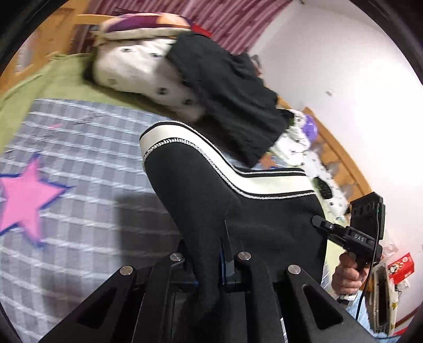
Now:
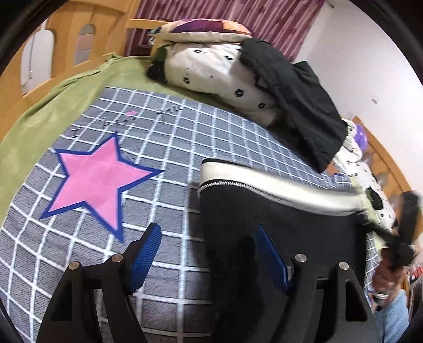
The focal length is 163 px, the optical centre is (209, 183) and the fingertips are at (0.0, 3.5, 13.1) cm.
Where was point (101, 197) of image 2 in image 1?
[26, 217]
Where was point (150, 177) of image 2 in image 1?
[58, 195]
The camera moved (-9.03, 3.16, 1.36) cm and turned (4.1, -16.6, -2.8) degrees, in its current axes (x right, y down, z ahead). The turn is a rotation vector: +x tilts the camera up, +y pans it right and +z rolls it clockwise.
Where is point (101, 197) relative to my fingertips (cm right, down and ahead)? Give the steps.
Match in image 1: (26, 217)
Lens distortion: too large to triangulate
Depth ≈ 17.4 cm
Right of the camera ≈ -13.7 cm
Down from the camera ≈ 1.8 cm
Offset = (right, down, depth) − fingertips = (-13.7, 1.8, 17.4) − (0.0, 3.5, 13.1) = (-13.7, -1.7, 4.3) cm
Between the fingers? no
